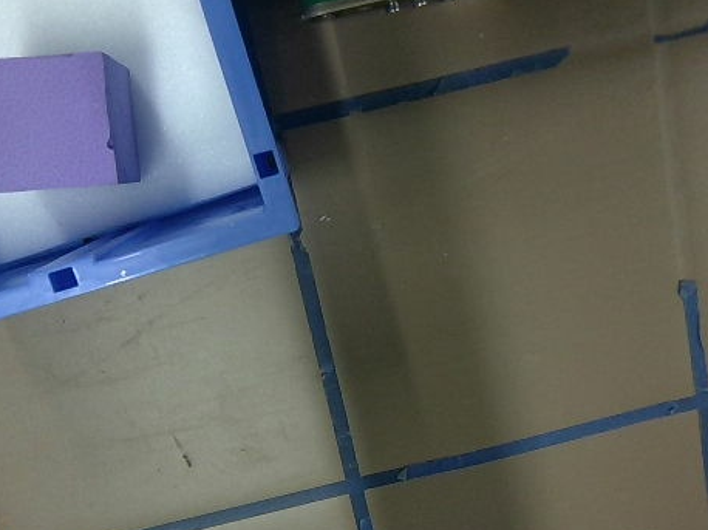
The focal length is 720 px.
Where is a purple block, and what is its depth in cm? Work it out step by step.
Location: (53, 113)
Edge pixels: (50, 56), (59, 187)
Size in the image = √((59 - 50)² + (187 - 56)²) = 131 px
True size ≈ 5.9 cm
Distance from the camera = focal length × true size / size in the image = 720 × 5.9 / 131 = 32.4 cm
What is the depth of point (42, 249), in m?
0.40
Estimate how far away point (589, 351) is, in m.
0.46
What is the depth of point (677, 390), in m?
0.47
